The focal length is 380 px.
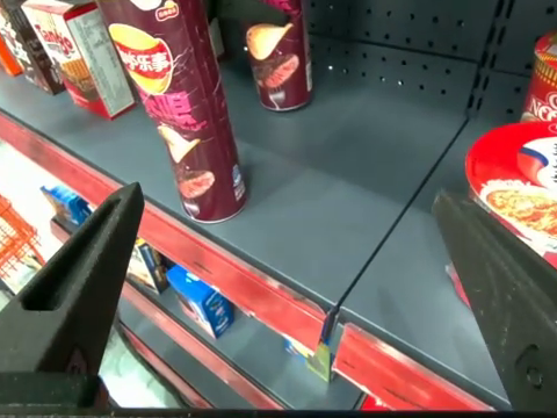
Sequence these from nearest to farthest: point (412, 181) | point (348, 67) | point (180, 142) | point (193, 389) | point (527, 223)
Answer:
point (527, 223) < point (180, 142) < point (412, 181) < point (348, 67) < point (193, 389)

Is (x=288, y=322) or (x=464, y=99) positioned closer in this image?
(x=288, y=322)

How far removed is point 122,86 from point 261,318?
1.192 ft

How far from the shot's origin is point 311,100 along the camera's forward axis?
0.467 meters

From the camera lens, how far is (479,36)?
389 millimetres

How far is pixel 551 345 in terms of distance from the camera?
0.074 m

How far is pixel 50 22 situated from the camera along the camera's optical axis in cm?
43.2

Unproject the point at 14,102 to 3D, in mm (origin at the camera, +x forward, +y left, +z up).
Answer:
(578, 412, 166)

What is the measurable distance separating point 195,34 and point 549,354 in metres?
0.237

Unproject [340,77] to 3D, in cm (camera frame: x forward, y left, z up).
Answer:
(49.4, -8.0, 16.9)

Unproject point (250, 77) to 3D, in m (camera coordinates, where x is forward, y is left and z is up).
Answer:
(0.530, 0.040, 0.183)

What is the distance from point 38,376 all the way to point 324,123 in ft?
1.326

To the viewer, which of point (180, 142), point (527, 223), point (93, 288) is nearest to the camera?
point (93, 288)

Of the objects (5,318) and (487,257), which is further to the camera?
(487,257)

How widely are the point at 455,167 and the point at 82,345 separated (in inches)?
14.21

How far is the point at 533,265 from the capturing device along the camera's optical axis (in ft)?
0.292

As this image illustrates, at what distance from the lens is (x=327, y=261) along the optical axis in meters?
0.310

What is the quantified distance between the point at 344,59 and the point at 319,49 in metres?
0.038

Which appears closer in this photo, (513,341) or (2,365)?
(2,365)

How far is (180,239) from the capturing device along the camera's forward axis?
1.187ft

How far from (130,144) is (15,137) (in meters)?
0.220

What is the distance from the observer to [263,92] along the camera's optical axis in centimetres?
46.1

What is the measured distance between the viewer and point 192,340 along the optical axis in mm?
705
